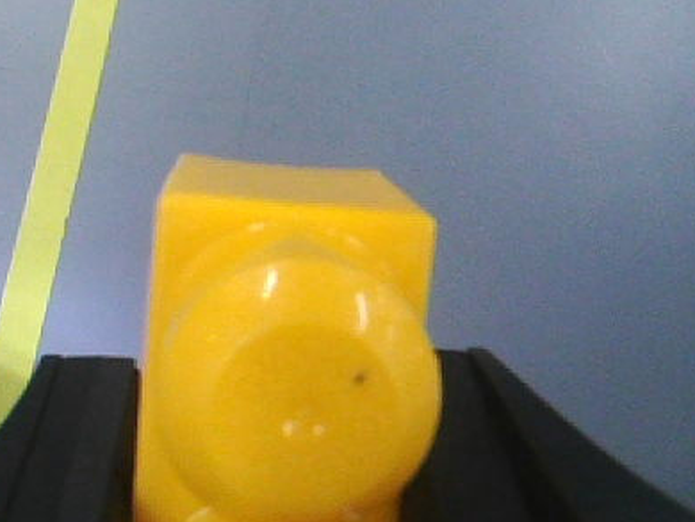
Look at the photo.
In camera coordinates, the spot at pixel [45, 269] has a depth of 1.12 m.
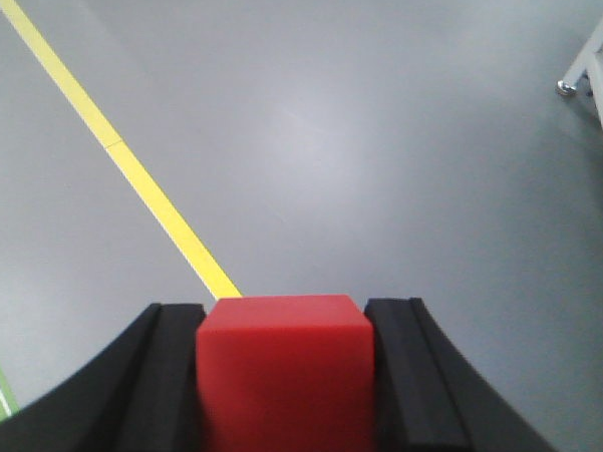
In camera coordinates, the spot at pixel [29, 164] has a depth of 1.30 m.
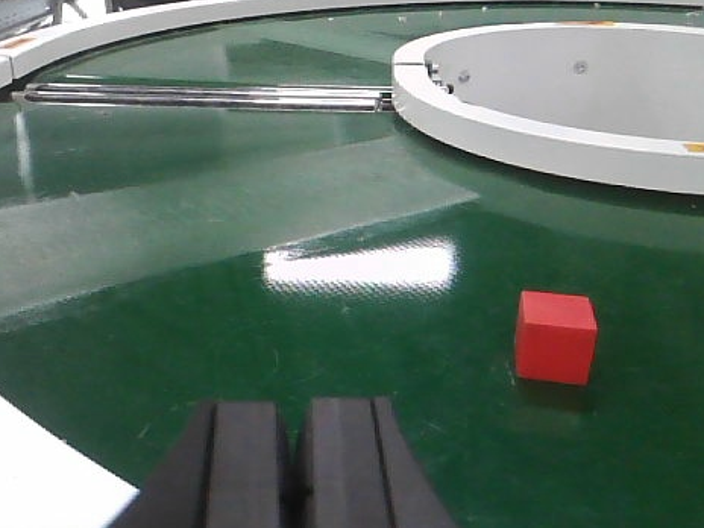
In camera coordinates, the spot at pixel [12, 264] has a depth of 0.51 m.
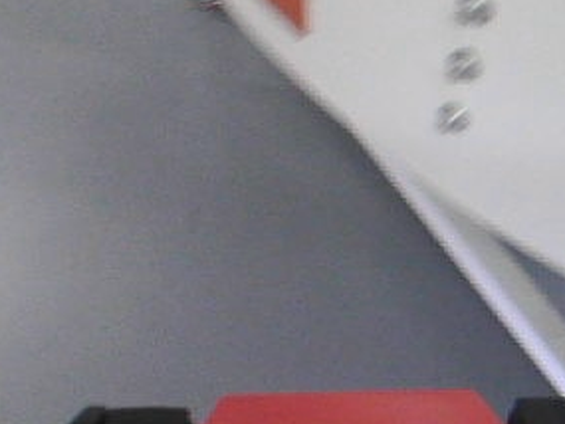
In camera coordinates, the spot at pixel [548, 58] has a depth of 0.45 m.
